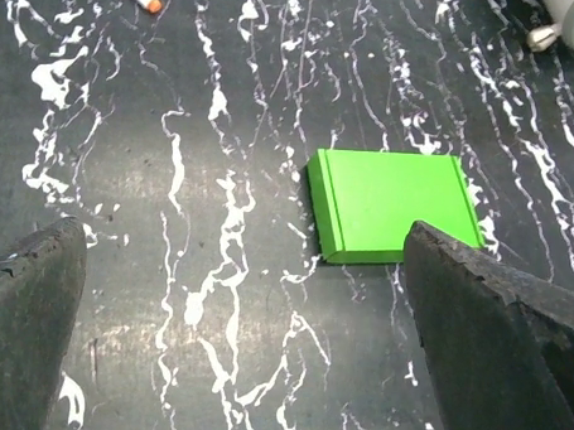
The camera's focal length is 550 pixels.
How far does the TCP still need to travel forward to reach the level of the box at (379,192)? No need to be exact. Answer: ~6 inches
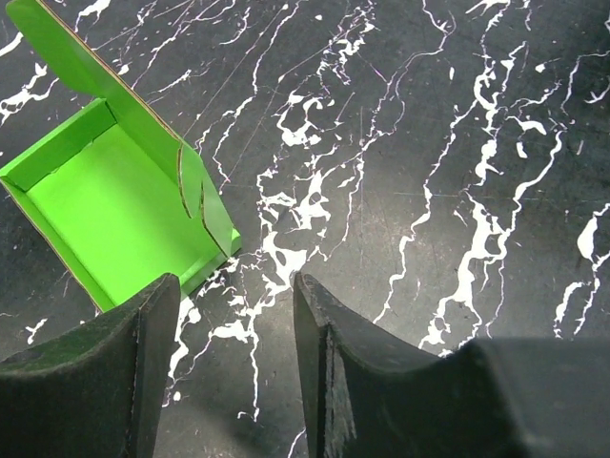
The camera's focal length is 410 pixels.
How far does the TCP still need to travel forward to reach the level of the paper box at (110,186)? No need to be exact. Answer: ~4 inches
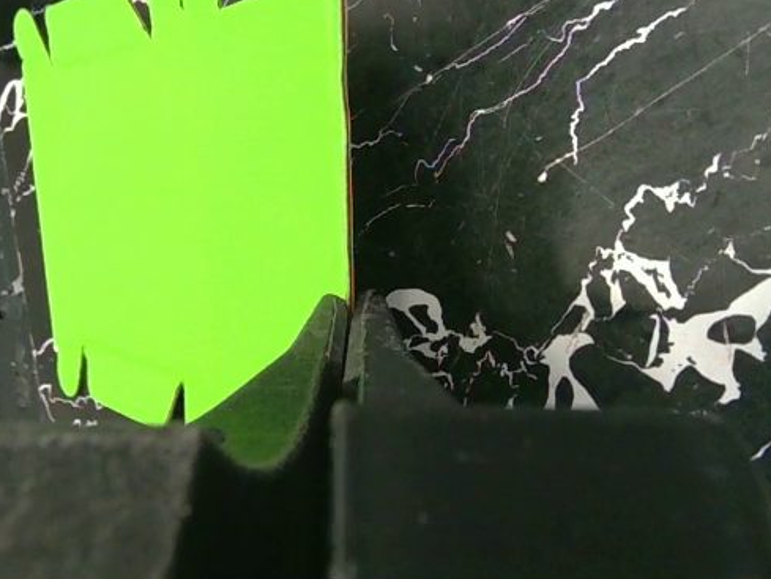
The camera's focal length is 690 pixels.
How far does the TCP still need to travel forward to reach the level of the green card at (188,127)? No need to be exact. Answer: ~3 inches
